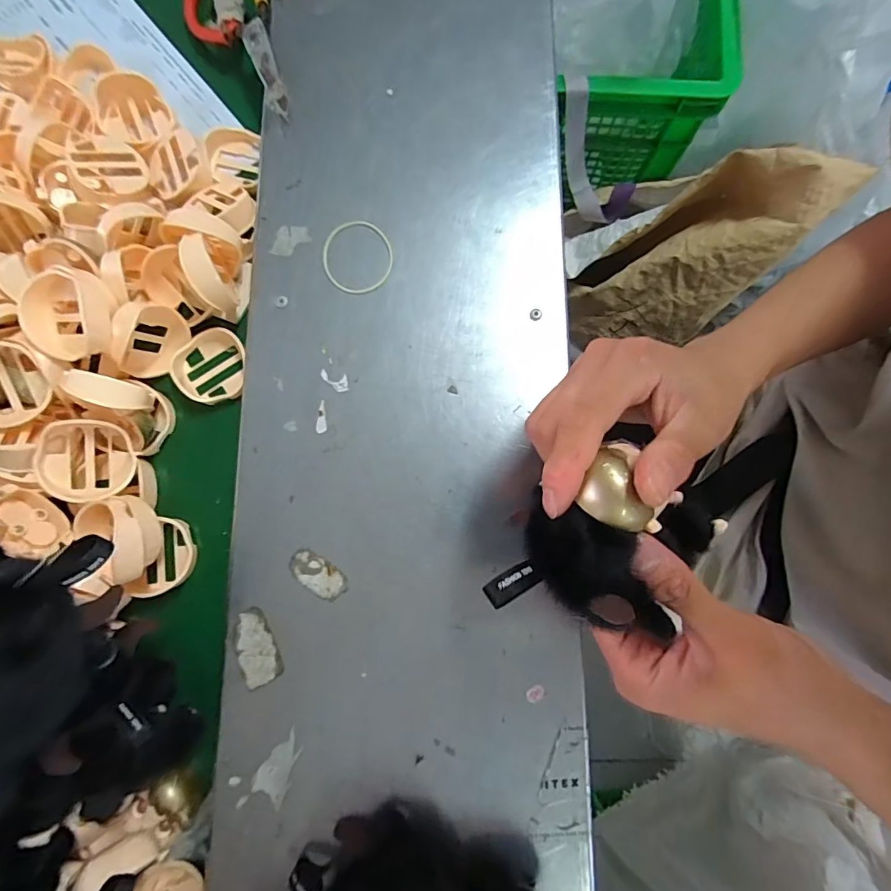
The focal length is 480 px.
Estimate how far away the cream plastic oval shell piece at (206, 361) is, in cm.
36.9
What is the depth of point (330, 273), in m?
0.359
